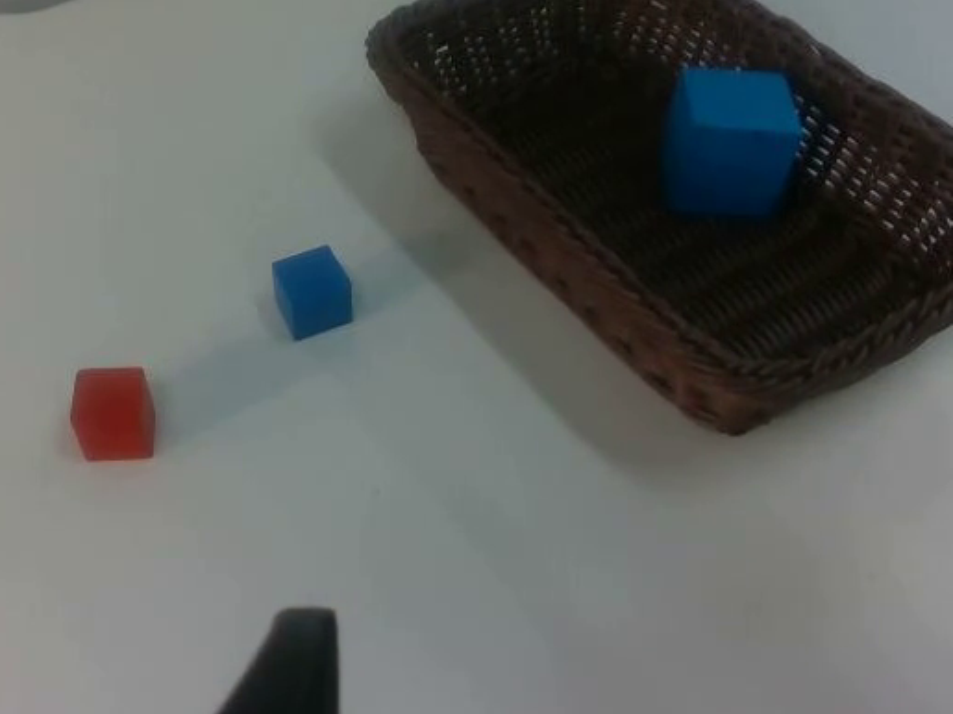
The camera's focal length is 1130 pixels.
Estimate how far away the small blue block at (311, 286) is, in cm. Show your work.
Real size ≈ 3.7 cm
Endpoints: (300, 254), (327, 329)
Size in pixels = √((327 − 300)² + (329 − 254)²) = 80 px
Distance from the camera = focal length × real size ÷ size in pixels = 1130 × 3.7 ÷ 80 = 52.3 cm
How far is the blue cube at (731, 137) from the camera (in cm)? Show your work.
Real size ≈ 6.9 cm
Endpoints: (728, 216), (735, 70)
Size in pixels = √((735 − 728)² + (216 − 70)²) = 146 px
Distance from the camera = focal length × real size ÷ size in pixels = 1130 × 6.9 ÷ 146 = 53.4 cm
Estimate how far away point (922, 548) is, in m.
0.448
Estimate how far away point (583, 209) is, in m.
0.563
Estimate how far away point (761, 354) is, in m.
0.501
